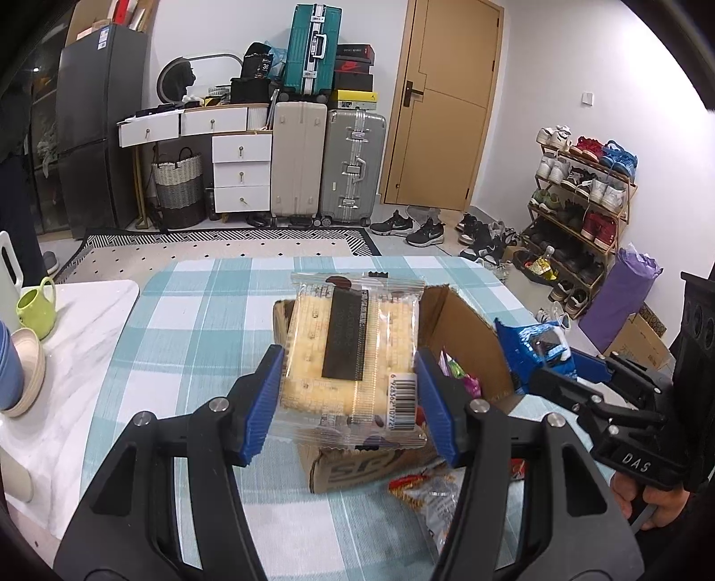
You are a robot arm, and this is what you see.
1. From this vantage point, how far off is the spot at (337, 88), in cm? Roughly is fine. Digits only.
159
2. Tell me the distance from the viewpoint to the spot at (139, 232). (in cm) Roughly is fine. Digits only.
167
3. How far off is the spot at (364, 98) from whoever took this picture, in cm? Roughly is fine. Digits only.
167
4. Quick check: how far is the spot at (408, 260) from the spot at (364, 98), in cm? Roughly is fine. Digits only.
159
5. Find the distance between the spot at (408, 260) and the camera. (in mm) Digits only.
696
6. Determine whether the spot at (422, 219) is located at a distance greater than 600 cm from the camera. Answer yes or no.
no
